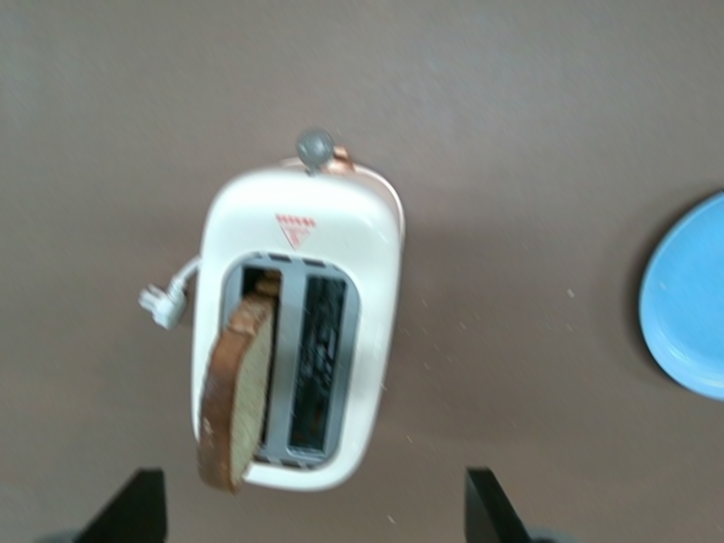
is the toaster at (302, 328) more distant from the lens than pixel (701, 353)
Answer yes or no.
No.

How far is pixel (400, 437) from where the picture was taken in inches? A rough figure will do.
21 inches.

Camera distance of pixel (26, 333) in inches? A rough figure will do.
20 inches.

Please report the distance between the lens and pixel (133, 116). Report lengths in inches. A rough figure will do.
18 inches.

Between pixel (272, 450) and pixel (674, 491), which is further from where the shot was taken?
Pixel (674, 491).

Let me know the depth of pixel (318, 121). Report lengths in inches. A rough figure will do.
18 inches.

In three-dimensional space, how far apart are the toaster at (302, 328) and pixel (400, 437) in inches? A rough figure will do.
10 inches.

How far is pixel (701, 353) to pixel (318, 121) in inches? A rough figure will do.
16 inches.

